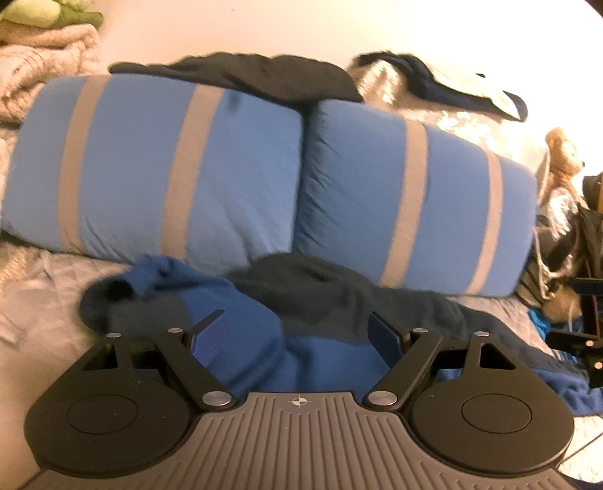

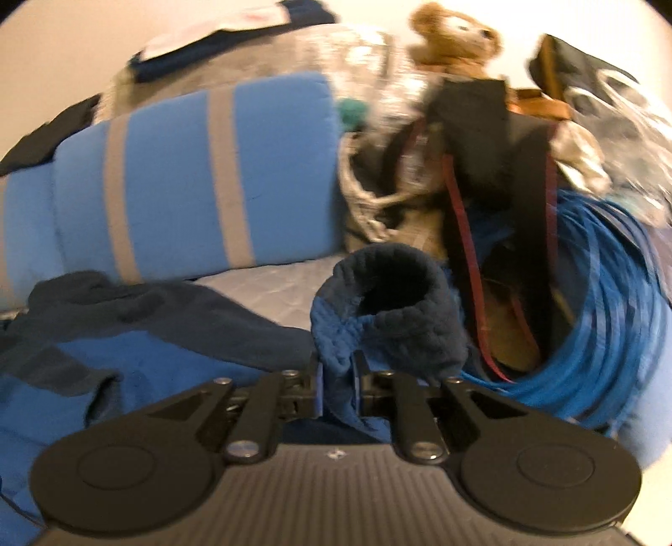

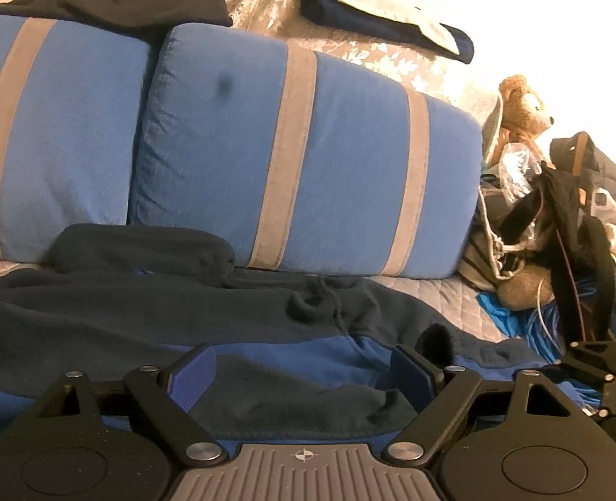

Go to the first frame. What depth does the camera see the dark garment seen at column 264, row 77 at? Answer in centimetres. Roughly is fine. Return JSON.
{"estimate_cm": 40}

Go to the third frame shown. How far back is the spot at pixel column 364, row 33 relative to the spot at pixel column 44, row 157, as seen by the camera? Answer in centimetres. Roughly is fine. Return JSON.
{"estimate_cm": 19}

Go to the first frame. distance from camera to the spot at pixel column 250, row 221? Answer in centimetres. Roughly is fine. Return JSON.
{"estimate_cm": 41}

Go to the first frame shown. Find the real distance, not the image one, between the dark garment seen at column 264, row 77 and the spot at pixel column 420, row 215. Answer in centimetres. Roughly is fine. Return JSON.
{"estimate_cm": 35}

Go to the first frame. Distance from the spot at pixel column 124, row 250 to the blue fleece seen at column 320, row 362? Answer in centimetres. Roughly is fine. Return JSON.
{"estimate_cm": 33}

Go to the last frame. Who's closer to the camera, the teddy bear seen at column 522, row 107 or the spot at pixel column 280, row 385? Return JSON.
{"estimate": "spot at pixel column 280, row 385"}

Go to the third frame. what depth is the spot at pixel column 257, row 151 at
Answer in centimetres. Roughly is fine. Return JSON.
{"estimate_cm": 38}

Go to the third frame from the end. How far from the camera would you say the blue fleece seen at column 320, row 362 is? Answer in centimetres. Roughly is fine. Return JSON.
{"estimate_cm": 29}

